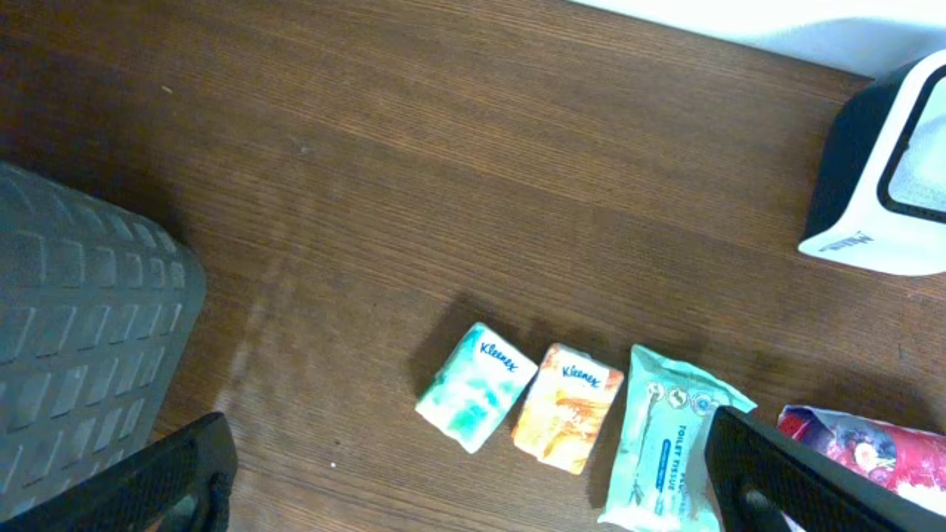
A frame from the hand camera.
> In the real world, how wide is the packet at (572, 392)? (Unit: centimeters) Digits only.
5.3
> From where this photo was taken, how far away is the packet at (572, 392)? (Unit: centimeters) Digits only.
32.8
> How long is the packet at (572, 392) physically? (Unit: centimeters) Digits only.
7.8
